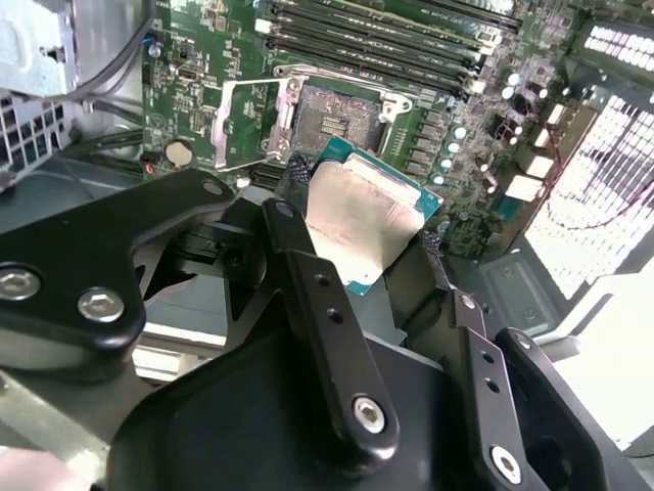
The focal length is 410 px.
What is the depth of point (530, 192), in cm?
30.3
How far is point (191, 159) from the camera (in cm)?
32.3
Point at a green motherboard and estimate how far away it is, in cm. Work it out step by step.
Pixel: (441, 87)
Edge pixels: (145, 128), (542, 128)
Size in pixels = 542 - 145 = 397 px
Actual size ≈ 29.8 cm
Depth = focal length · actual size / size in pixels = 410 · 29.8 / 397 = 30.8 cm
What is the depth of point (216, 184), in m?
0.11
